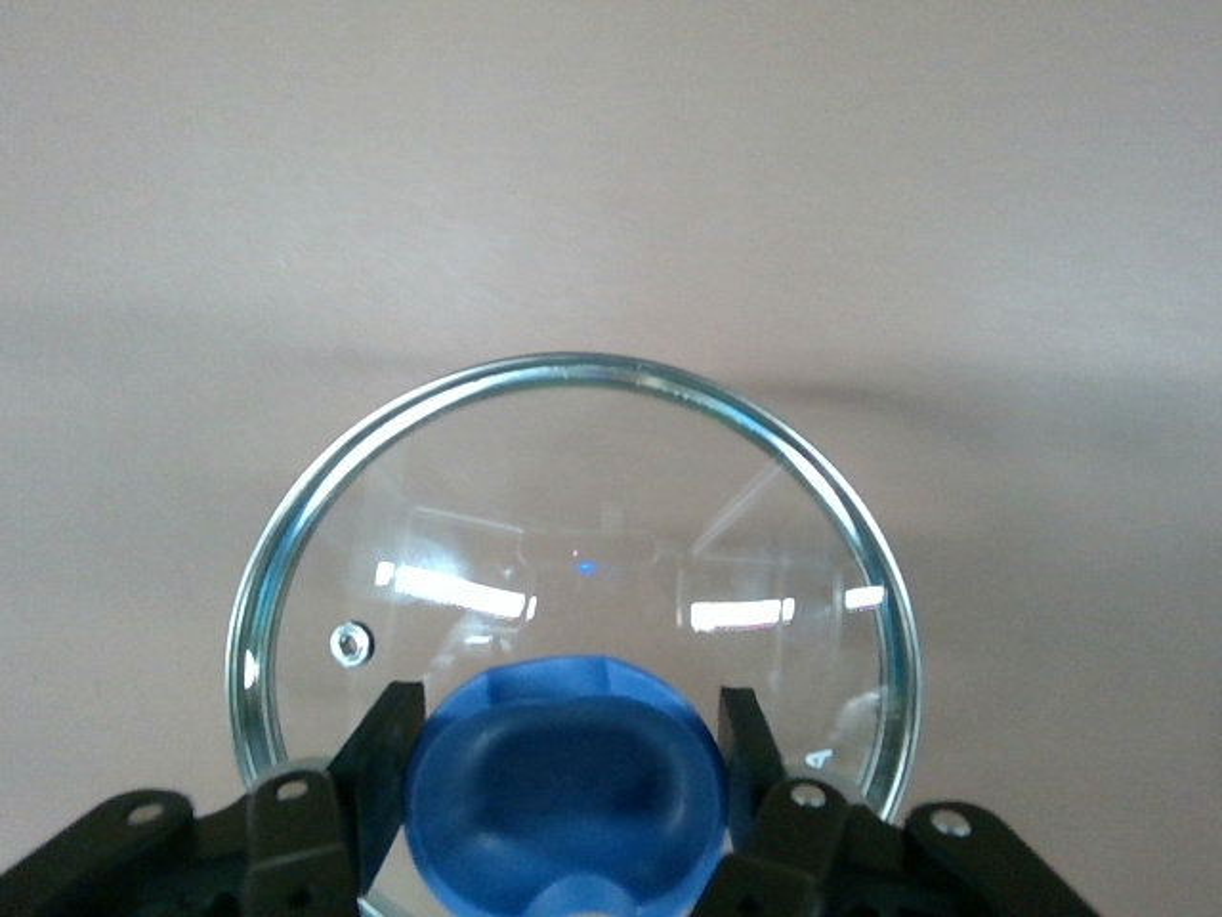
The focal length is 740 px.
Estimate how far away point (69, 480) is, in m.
0.390
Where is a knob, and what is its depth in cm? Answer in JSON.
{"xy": [564, 784], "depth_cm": 14.0}
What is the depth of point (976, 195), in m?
0.320
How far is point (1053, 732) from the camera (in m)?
0.360
